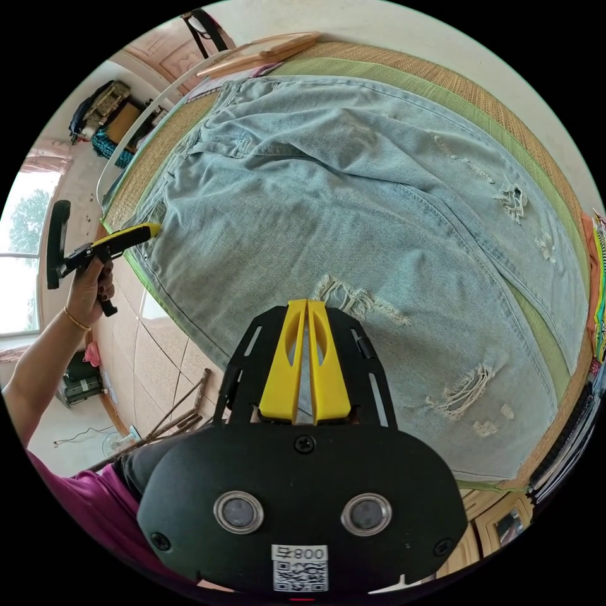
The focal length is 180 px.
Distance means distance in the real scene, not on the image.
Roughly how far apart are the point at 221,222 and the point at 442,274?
26.9cm

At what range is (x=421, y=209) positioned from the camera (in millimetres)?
149

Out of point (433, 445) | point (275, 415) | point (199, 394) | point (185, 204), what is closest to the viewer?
point (275, 415)

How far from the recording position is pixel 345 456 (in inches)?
1.62

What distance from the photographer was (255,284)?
0.651ft

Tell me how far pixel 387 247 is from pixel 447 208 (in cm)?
9.0

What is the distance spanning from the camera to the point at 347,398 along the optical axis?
0.207ft

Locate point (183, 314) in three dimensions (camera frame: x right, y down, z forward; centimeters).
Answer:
(-16.9, 0.9, 21.1)

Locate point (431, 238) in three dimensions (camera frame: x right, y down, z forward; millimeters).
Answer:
(133, -72, 151)

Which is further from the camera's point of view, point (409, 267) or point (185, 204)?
point (185, 204)

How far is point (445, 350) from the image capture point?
0.151 meters

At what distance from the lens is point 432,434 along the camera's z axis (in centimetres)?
15.1

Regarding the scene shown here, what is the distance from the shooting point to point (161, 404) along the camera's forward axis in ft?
3.383

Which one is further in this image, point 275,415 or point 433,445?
point 433,445

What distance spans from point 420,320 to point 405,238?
0.279 ft

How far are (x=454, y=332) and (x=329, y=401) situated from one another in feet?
0.572

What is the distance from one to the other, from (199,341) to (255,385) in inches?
7.09

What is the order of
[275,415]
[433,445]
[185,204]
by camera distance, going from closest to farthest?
[275,415]
[433,445]
[185,204]

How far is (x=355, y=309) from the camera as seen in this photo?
172 mm

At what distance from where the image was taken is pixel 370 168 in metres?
0.153

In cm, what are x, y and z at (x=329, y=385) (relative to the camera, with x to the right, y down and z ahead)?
(1.0, 3.2, 6.8)

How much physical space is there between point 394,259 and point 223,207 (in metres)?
0.220

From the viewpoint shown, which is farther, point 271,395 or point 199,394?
point 199,394
